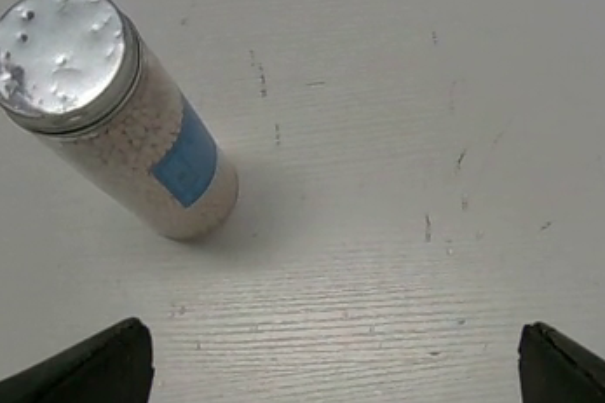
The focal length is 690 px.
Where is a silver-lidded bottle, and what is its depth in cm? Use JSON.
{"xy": [70, 68], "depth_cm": 25.0}
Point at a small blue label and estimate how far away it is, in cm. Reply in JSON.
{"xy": [185, 168], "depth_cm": 31.9}
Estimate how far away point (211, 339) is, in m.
0.371
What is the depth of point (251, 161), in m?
0.396
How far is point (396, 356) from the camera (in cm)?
35.9
